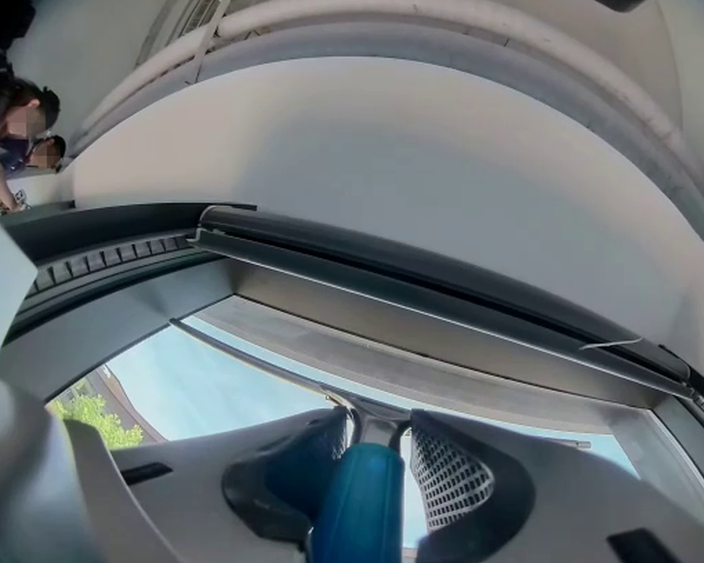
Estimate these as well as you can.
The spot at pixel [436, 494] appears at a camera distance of 6.4 centimeters.
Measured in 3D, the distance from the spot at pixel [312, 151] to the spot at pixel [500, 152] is 25.5 centimeters.
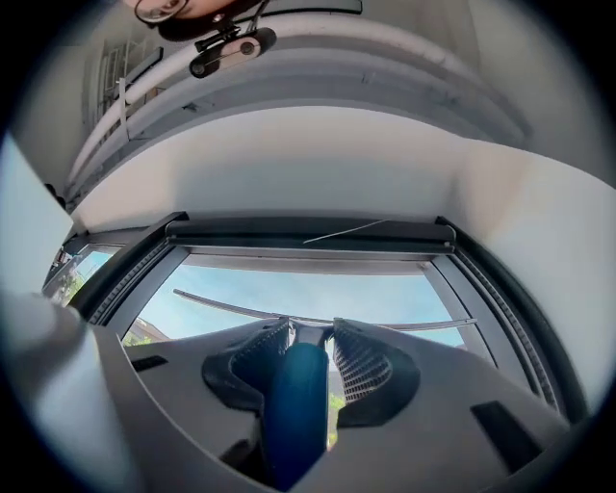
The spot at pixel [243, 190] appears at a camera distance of 38.8 centimeters.
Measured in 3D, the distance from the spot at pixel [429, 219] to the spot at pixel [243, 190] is 58.7 centimeters.
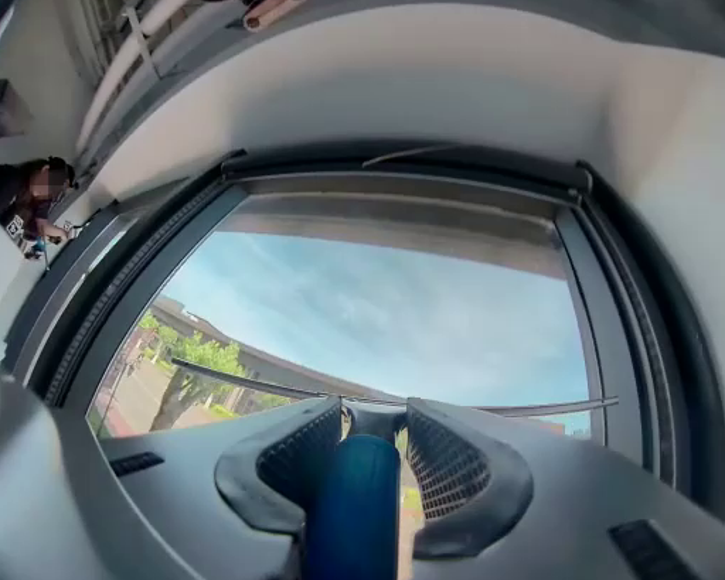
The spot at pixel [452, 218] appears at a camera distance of 40.7 centimeters.
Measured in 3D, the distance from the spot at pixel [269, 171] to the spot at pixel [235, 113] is 29.5 centimeters.
